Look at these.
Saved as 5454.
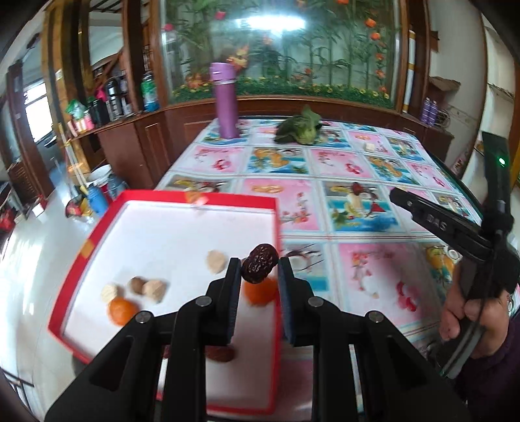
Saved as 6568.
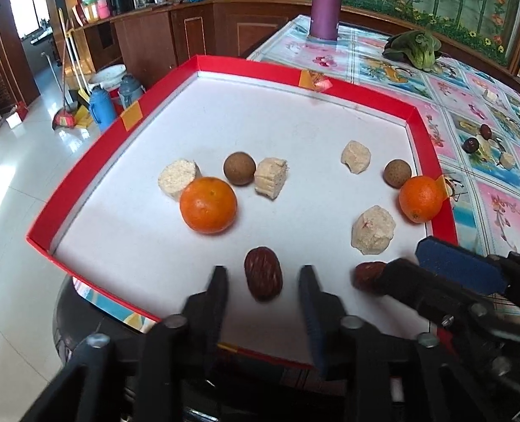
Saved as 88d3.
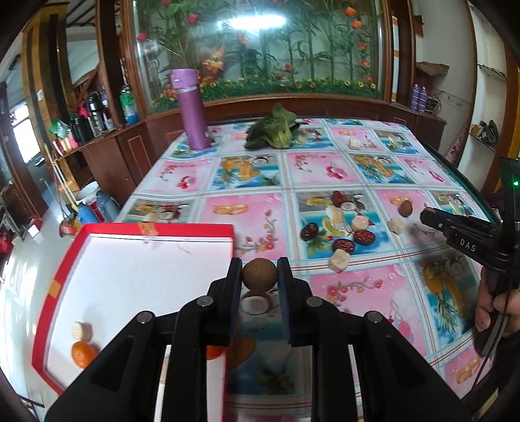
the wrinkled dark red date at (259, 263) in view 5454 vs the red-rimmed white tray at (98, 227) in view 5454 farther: the red-rimmed white tray
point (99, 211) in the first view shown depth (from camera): 49.3 inches
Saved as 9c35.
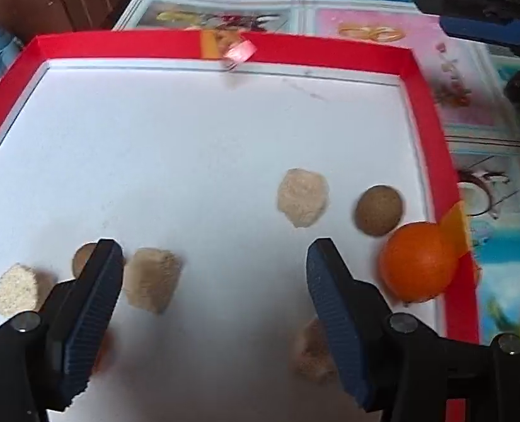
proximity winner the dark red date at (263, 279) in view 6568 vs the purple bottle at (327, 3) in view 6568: the dark red date
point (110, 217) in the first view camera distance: 9.9 inches
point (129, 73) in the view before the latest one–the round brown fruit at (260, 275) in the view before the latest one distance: 60.9 inches
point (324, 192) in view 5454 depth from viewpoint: 13.1 inches
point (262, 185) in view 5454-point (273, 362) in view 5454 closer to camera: point (273, 362) in view 5454
